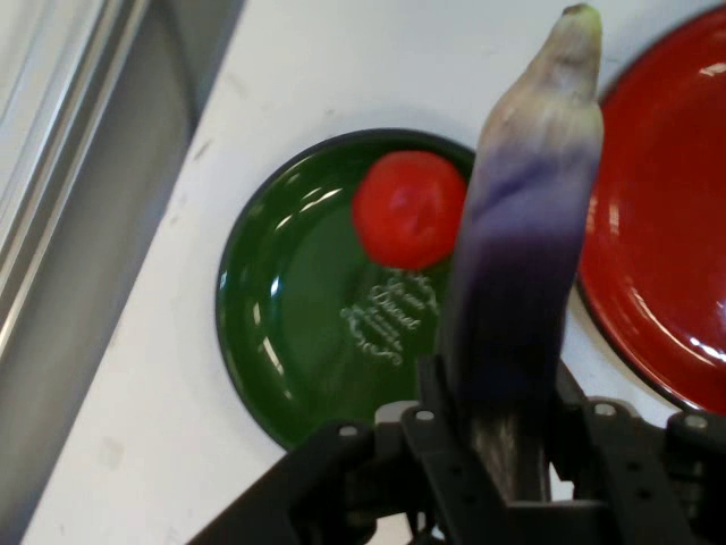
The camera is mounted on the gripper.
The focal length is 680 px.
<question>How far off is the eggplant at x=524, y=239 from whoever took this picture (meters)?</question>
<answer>0.14 meters.</answer>
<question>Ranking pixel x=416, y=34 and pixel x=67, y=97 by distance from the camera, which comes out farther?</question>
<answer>Pixel x=67, y=97.</answer>
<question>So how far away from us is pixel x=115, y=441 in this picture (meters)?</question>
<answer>0.50 meters.</answer>
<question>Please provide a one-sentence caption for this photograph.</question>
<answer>A robotic gripper holds an eggplant above a white surface with two round, glossy dishes.</answer>
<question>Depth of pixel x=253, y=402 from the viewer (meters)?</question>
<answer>0.45 meters.</answer>
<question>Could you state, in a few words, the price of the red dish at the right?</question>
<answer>The photo cannot show that.</answer>
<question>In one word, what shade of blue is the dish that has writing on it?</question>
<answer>Green</answer>
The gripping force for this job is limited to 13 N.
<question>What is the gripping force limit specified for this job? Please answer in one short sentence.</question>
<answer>The gripping force limit is 13 N.</answer>
